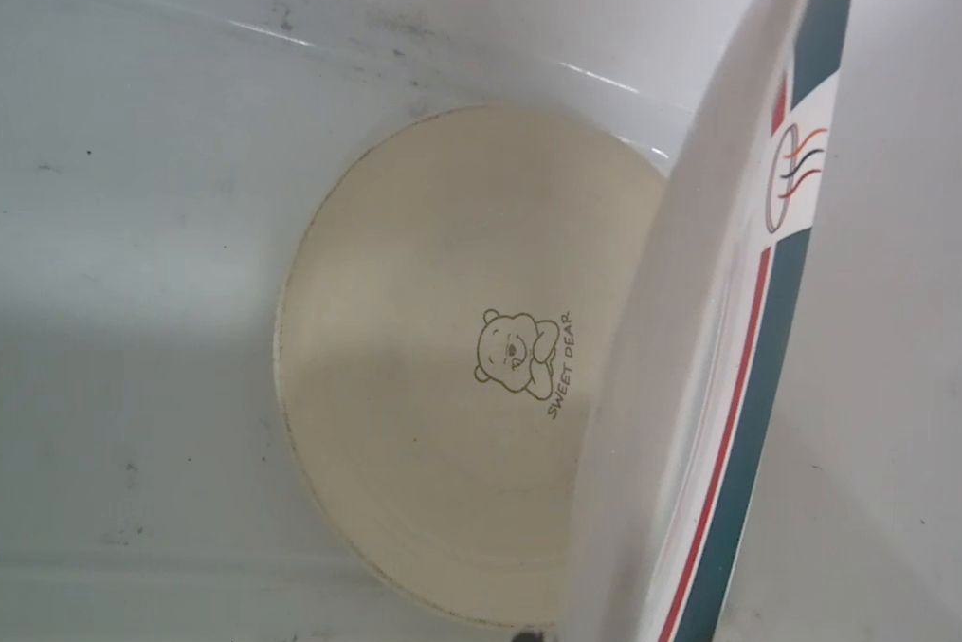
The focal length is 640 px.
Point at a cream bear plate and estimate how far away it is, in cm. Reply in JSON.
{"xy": [462, 270], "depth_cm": 26.2}
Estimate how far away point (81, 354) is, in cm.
22.1
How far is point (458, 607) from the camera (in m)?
0.228
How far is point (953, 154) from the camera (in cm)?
24.2
